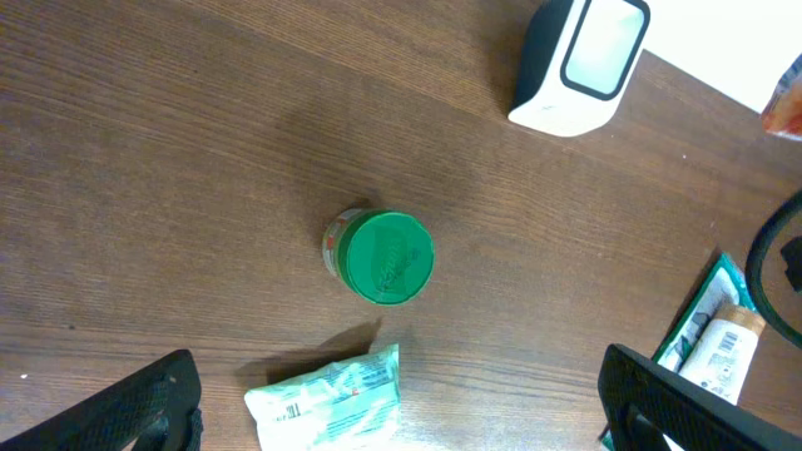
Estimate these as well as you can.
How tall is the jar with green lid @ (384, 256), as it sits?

It stands 0.083 meters high.

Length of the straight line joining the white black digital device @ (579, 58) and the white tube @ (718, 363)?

~0.422 meters

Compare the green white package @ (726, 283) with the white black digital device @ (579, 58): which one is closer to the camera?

The white black digital device is closest.

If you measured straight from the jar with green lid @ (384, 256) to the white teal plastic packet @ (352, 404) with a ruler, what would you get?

That's roughly 0.136 meters.

